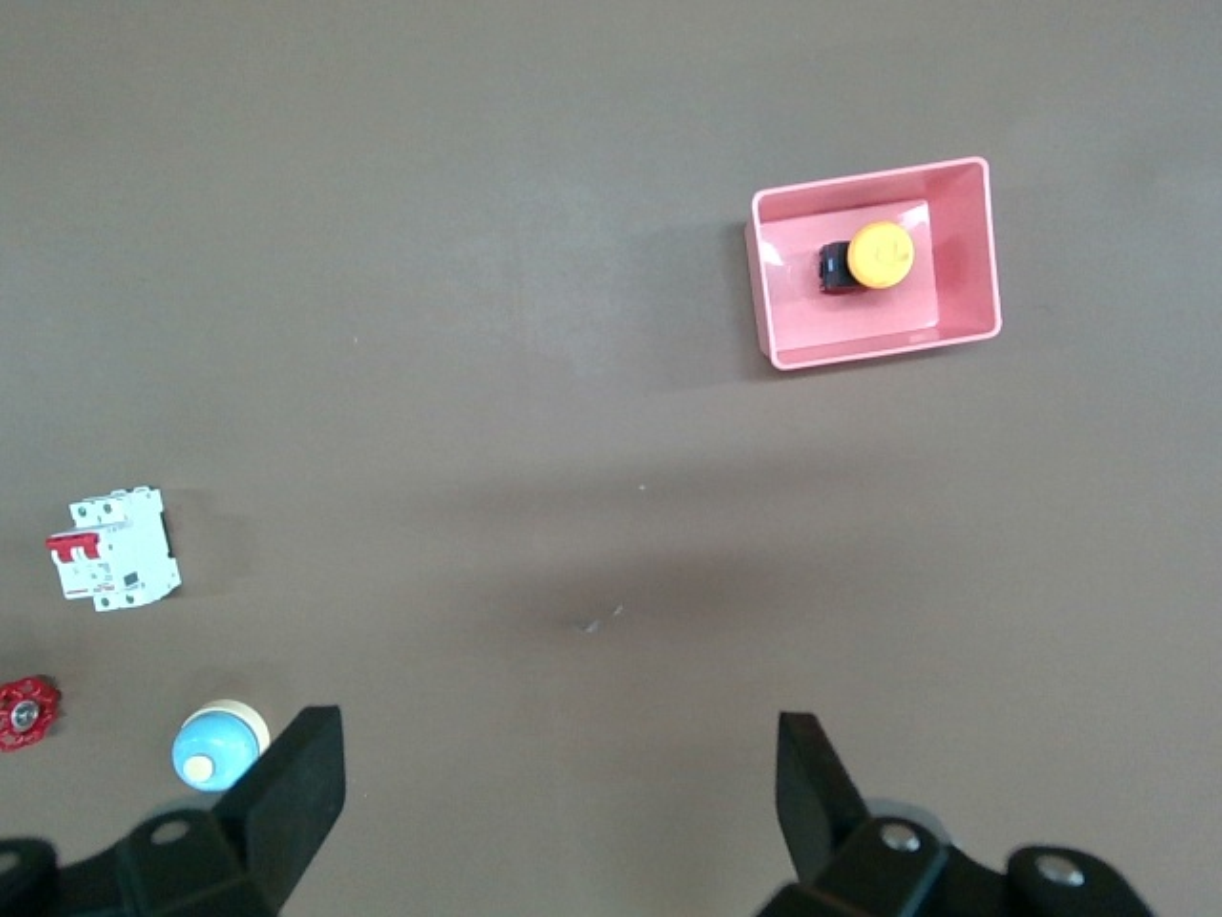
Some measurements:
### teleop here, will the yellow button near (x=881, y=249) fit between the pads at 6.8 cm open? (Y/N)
Y

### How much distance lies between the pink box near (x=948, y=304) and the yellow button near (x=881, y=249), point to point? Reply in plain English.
It comes to 10.3 cm.

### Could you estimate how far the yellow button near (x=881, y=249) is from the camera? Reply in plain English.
About 43.6 cm.

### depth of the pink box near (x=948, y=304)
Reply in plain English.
50.7 cm or so.

